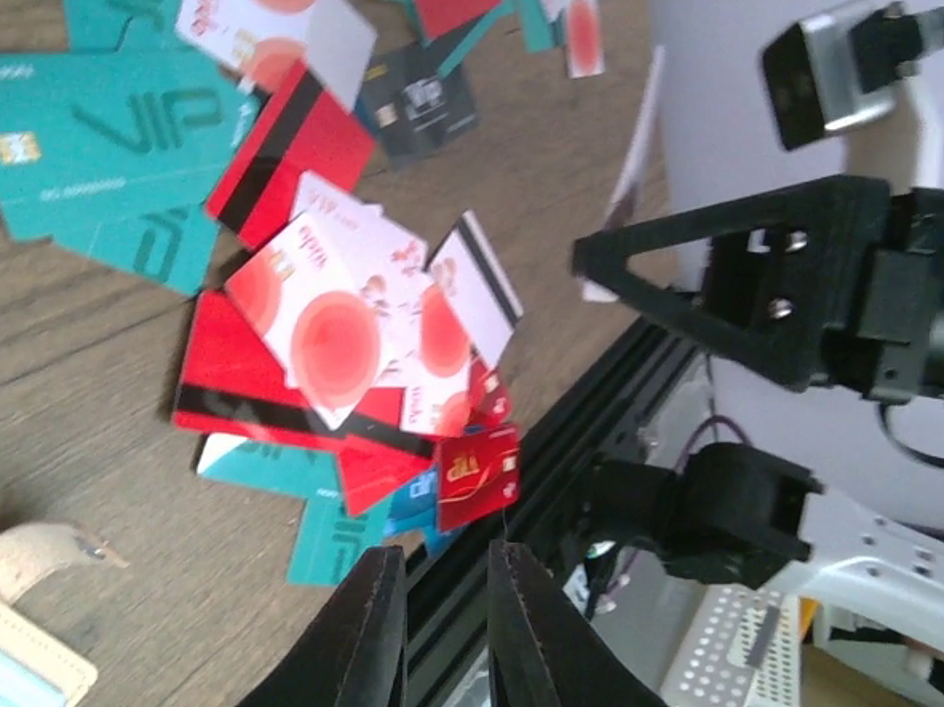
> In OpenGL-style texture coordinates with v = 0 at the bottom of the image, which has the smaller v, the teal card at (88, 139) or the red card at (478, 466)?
The red card
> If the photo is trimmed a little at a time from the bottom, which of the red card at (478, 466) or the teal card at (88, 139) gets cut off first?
The red card
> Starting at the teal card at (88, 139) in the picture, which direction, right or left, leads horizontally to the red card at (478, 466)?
Right
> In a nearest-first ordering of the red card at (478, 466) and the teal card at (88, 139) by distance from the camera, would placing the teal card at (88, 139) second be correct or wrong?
Wrong
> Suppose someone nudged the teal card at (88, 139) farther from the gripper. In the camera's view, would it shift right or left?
Left
